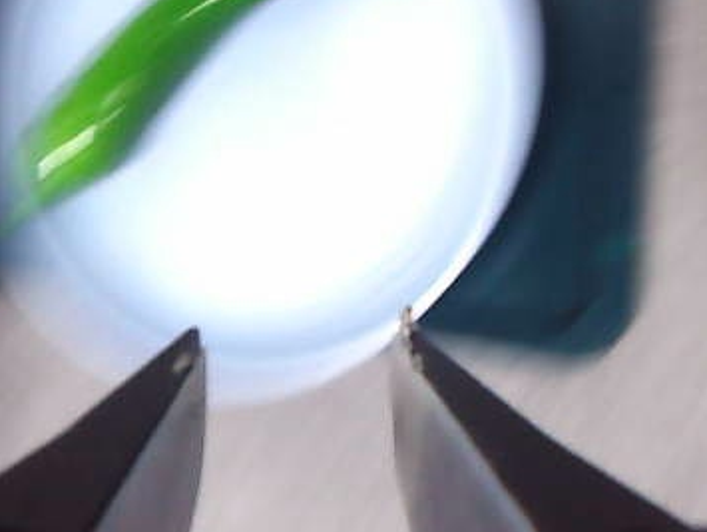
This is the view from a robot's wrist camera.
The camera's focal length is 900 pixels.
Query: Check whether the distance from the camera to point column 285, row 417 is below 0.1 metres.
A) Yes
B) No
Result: B)
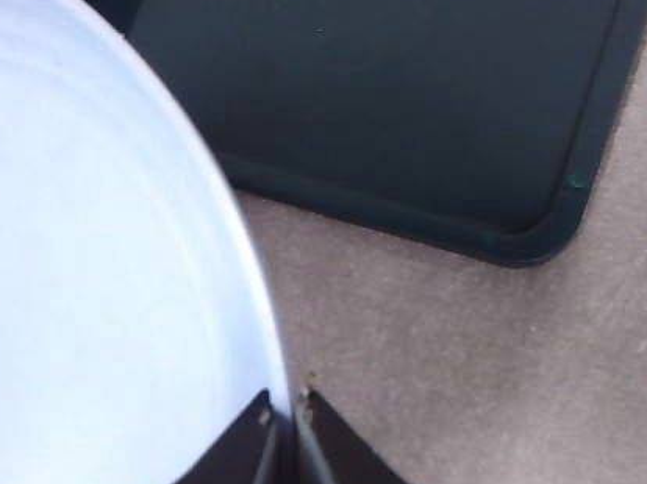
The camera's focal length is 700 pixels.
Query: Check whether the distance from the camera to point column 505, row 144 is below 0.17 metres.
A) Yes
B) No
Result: B)
